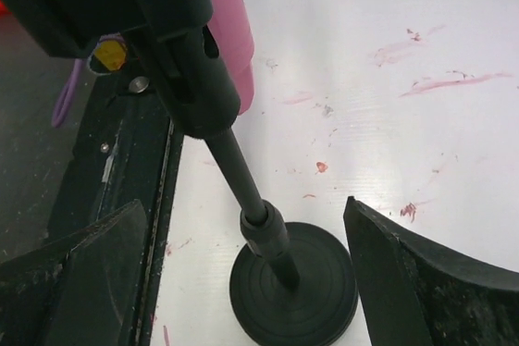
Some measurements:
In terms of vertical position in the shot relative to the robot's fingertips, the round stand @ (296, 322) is further down.
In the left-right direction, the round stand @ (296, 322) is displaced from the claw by 3.6 centimeters right.
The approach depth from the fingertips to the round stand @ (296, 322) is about 0.7 centimeters.
